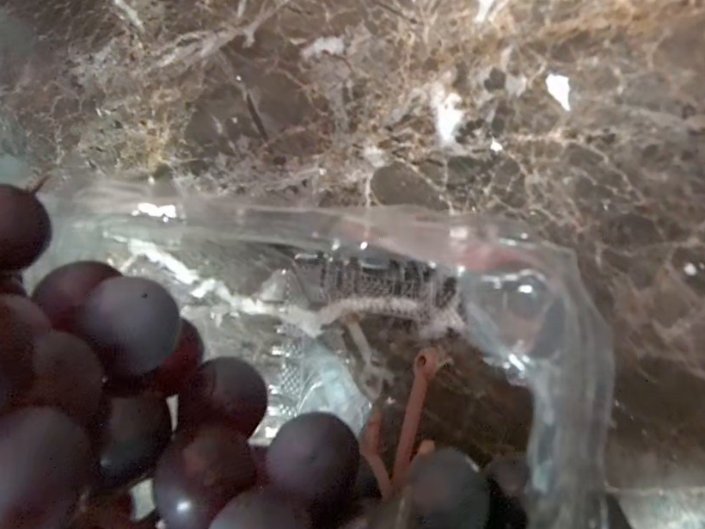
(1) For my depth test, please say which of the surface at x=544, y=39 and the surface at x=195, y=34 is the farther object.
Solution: The surface at x=195, y=34.
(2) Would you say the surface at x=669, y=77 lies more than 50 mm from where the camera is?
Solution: Yes.
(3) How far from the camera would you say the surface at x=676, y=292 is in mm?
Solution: 113 mm.
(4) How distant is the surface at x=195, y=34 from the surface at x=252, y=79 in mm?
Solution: 32 mm.
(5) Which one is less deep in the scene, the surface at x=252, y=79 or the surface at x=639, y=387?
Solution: The surface at x=639, y=387.
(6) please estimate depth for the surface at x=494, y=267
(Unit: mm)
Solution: 140 mm.
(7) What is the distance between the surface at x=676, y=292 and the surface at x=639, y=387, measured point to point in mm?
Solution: 21 mm.
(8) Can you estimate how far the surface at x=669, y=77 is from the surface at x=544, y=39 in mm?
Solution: 31 mm.
